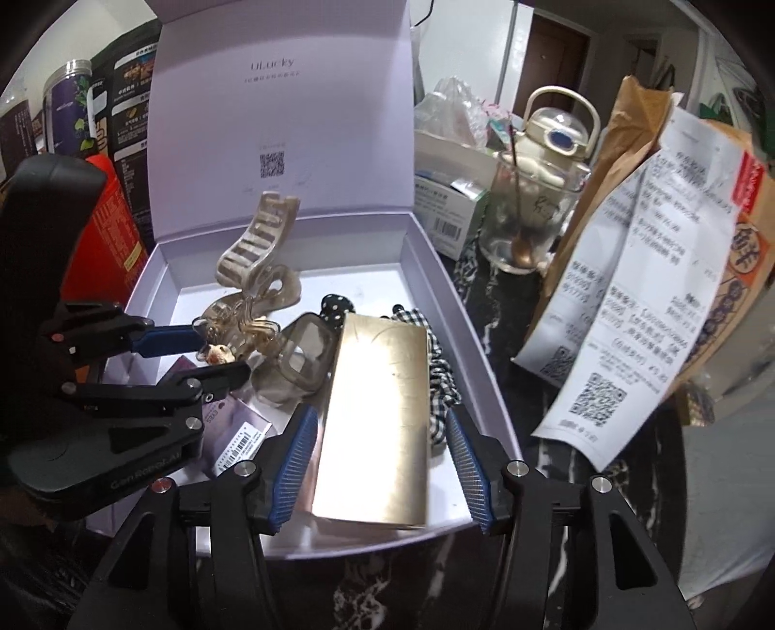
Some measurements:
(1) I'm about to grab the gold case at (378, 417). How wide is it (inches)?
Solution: Around 1.7 inches, I'd say.
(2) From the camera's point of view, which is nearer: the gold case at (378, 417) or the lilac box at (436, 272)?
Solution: the gold case
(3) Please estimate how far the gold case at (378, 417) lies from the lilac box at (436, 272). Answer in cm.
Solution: I get 11.4 centimetres.
